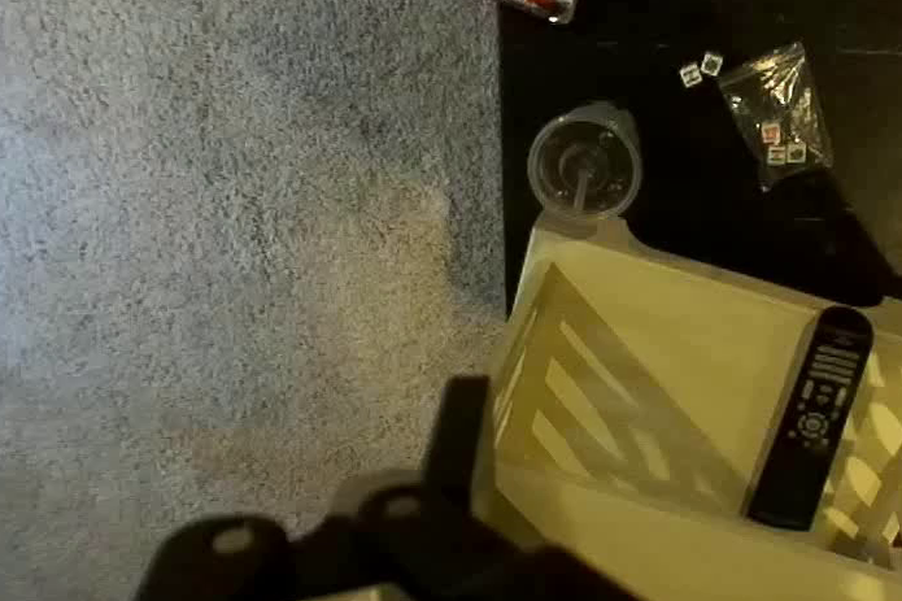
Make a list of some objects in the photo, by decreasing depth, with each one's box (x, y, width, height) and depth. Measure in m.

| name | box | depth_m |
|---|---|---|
| black remote control | [746, 306, 127, 225] | 0.904 |
| small clear plastic bag | [716, 43, 116, 148] | 0.864 |
| clear plastic cup | [528, 101, 114, 121] | 0.775 |

